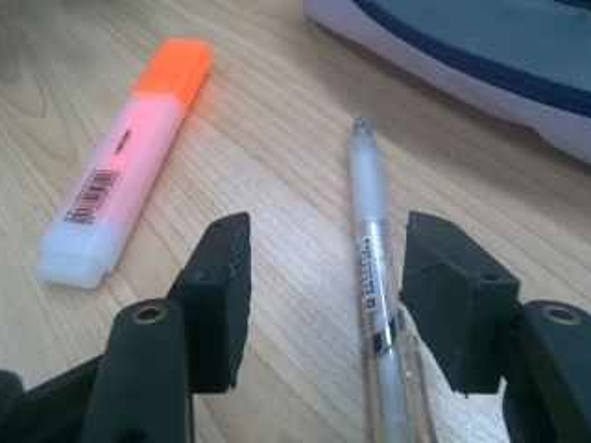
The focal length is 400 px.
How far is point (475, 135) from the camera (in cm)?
16.0
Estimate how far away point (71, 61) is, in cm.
21.2
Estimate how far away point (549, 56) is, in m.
0.17
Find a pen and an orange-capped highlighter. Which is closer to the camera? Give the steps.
Pen: pixel (398, 392), depth ~ 10.6 cm
Orange-capped highlighter: pixel (84, 239), depth ~ 12.8 cm
Depths: 10.6 < 12.8
Closer to the camera: pen
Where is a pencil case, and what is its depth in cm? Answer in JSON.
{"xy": [567, 67], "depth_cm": 16.7}
